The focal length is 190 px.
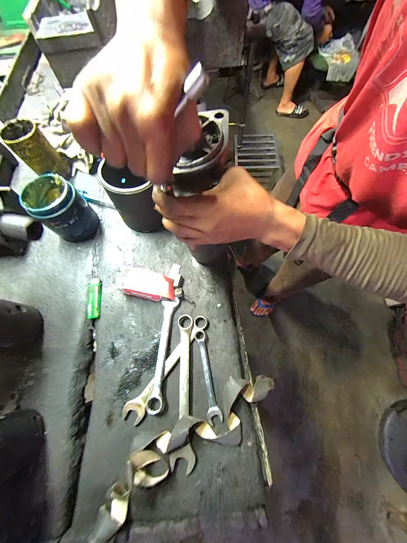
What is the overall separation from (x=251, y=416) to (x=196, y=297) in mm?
221

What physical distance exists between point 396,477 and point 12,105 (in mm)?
2126

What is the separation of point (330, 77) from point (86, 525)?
8.713 ft

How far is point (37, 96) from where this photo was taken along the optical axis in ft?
2.101

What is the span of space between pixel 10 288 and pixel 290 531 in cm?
139.5

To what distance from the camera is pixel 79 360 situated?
0.341 m

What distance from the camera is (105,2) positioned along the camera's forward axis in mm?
398

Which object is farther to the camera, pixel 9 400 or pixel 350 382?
pixel 350 382

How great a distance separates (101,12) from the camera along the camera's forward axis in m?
0.418

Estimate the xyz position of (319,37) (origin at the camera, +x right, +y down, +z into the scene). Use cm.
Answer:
(95.7, -192.0, 154.5)

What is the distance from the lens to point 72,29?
0.459 m

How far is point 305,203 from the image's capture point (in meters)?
0.461

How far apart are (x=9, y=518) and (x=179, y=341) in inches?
12.09

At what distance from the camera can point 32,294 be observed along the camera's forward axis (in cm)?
38.0

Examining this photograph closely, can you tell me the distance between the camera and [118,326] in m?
0.361

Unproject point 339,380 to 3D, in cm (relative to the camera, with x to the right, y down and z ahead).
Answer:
(73.7, 59.0, 101.9)

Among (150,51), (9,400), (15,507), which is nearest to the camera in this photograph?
(150,51)

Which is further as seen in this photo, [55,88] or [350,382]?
[350,382]

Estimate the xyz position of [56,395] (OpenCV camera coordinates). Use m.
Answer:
(-0.245, 0.207, 0.314)

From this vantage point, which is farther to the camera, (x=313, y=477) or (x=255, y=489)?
(x=313, y=477)

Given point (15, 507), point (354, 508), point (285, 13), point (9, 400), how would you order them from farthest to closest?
point (285, 13), point (354, 508), point (9, 400), point (15, 507)

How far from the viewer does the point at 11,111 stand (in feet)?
1.923

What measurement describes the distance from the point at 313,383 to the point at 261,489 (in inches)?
37.09
